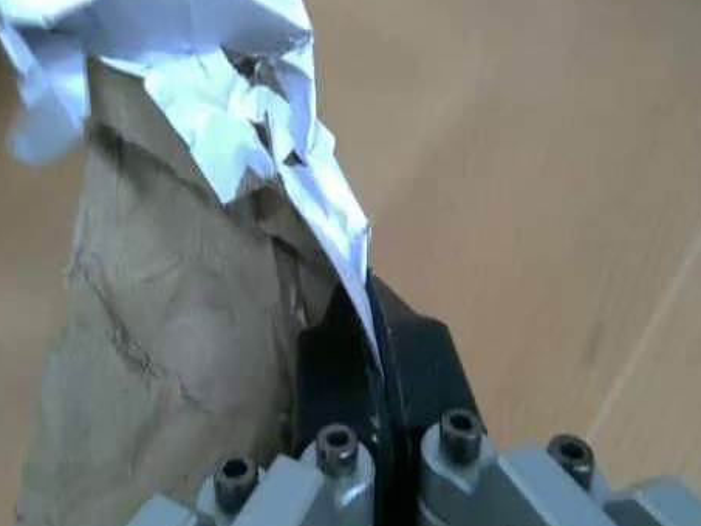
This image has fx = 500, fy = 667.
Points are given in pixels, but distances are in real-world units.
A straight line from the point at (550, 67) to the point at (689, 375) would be 21 centimetres long.
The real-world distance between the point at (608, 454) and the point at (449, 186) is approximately 17 centimetres.
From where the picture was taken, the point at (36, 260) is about 34 centimetres away.
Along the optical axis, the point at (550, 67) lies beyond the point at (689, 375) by 11 centimetres.
